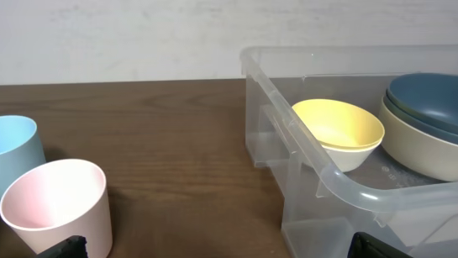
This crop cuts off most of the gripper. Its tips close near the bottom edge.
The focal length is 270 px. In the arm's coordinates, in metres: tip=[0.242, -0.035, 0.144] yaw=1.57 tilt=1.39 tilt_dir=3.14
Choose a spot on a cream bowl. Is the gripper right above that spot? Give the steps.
Cream bowl: pixel (429, 155)
Where the gripper would land: below the picture
Gap right in the picture ~ 0.263 m
Gap up in the picture ~ 0.202 m
Picture right, in the arm's axes = (cos(yaw), sin(yaw)) = (cos(1.57), sin(1.57)) = (0.001, 1.000)
Picture up, in the arm's axes = (-sin(yaw), cos(yaw)) = (-1.000, 0.001)
Move = gap right * picture right + gap up * picture up = 0.263 * (0.001, 1.000) + 0.202 * (-1.000, 0.001) = (-0.202, 0.263) m
Goal = tip + move = (0.242, -0.035) + (-0.202, 0.263) = (0.040, 0.228) m
Distance to move = sqrt((-0.202)**2 + 0.263**2) = 0.332 m
Lined up (within 0.02 m)? 0.332 >= 0.02, so no
